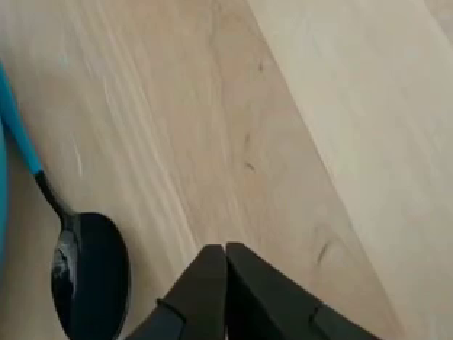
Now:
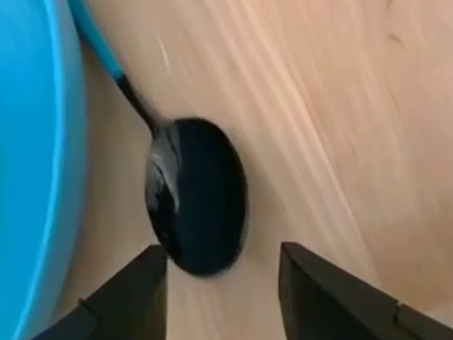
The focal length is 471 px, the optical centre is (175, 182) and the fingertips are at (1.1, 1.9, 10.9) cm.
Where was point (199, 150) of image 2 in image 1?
[96, 242]
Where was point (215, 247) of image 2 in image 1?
[102, 328]
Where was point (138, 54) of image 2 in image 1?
[56, 156]
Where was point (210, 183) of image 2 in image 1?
[103, 272]
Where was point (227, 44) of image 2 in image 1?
[127, 156]
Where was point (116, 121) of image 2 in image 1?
[32, 210]
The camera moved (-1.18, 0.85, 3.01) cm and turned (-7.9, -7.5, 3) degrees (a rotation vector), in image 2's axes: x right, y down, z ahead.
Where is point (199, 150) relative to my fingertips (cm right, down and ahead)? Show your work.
Match in image 1: (96, 242)
Lens distortion: small
Corrected for the turn = (96, 242) rotated by (7.9, 7.5, -3) degrees = (160, 179)
Shift in x = 160 − 199 = -39 px
Pixels from centre = 160 − 175 = -15 px
Depth = (focal length × move right − pixels from centre × move ahead) ÷ shift = (471 × (-1.18) − (-15) × 3.01) ÷ (-39) = (-555.78 − (-45.15)) ÷ (-39) = -510.63 ÷ (-39) = 13.1 cm
Right of the camera = (x − centre x) × depth ÷ focal length = (199 − 175) × 13.1 ÷ 471 = 0.7 cm
Down from the camera = (y − centre y) × depth ÷ focal length = (150 − 182) × 13.1 ÷ 471 = -0.9 cm
From the fingertips = (right, down, depth) − fingertips = (0.7, -0.9, 13.1) − (1.1, 1.9, 10.9) = (-0.4, -2.8, 2.2) cm
Between the fingers? no
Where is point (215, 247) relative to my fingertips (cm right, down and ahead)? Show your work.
Match in image 1: (102, 328)
Lens distortion: small
Corrected for the turn = (102, 328) rotated by (7.9, 7.5, -3) degrees = (171, 260)
Shift in x = 171 − 215 = -44 px
Pixels from centre = 171 − 175 = -4 px
Depth = (focal length × move right − pixels from centre × move ahead) ÷ shift = (471 × (-1.18) − (-4) × 3.01) ÷ (-44) = (-555.78 − (-12.04)) ÷ (-44) = -543.74 ÷ (-44) = 12.4 cm
Right of the camera = (x − centre x) × depth ÷ focal length = (215 − 175) × 12.4 ÷ 471 = 1.1 cm
Down from the camera = (y − centre y) × depth ÷ focal length = (247 − 182) × 12.4 ÷ 471 = 1.7 cm
From the fingertips = (right, down, depth) − fingertips = (1.1, 1.7, 12.4) − (1.1, 1.9, 10.9) = (0.0, -0.2, 1.5) cm
Between the fingers? maybe
